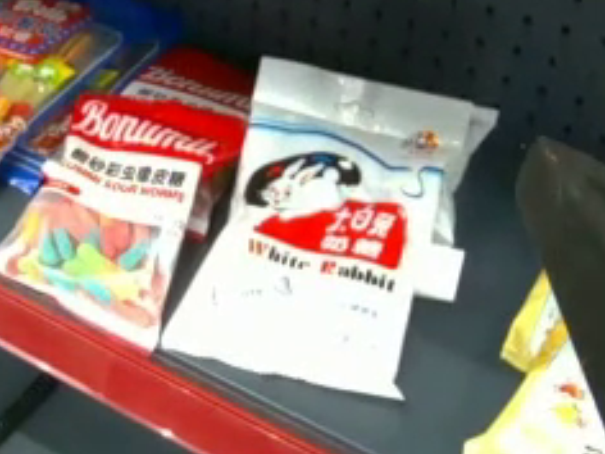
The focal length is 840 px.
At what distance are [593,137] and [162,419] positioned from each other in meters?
0.362

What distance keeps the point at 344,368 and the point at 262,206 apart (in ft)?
0.366

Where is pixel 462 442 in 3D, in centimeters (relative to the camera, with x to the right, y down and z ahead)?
(8.3, 11.7, 48.4)

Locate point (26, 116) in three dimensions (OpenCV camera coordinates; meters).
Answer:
(-0.198, -0.079, 0.582)

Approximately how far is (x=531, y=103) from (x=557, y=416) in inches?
9.87

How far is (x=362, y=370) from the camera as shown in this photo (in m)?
0.493

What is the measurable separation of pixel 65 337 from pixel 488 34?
0.358 metres

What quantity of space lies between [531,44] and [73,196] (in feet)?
1.080

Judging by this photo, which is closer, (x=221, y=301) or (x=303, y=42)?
(x=221, y=301)

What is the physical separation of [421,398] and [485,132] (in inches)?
8.43

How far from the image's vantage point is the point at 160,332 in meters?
0.506

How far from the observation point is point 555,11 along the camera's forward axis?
23.32 inches

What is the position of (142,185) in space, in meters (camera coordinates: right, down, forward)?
(-0.104, -0.026, 0.537)

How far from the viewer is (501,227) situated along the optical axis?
1.994 feet

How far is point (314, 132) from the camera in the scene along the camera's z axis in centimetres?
56.9

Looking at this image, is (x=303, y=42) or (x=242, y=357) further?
(x=303, y=42)

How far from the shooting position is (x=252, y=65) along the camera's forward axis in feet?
2.353

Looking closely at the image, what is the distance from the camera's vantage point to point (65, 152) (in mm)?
556

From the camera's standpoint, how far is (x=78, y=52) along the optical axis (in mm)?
636

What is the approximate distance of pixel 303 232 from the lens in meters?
0.525
